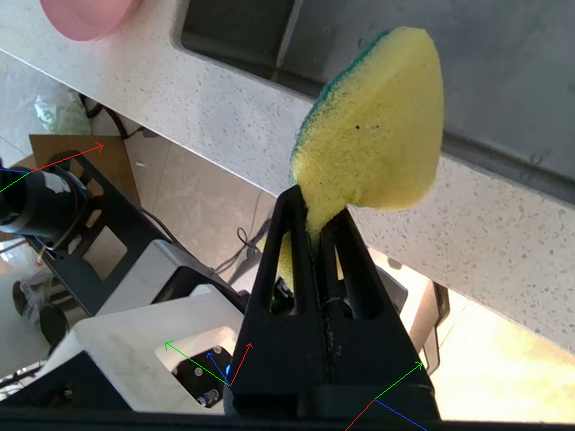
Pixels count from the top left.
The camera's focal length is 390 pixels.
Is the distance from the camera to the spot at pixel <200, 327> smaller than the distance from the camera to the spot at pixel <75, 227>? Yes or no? Yes
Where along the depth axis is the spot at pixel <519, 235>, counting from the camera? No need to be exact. 0.30 m
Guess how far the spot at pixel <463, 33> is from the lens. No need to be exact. 0.48 m
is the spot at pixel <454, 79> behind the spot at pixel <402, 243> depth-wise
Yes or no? Yes
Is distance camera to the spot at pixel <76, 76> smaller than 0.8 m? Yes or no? Yes
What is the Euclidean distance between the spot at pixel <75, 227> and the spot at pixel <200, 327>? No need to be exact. 0.27 m
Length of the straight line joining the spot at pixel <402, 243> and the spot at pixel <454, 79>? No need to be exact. 0.27 m
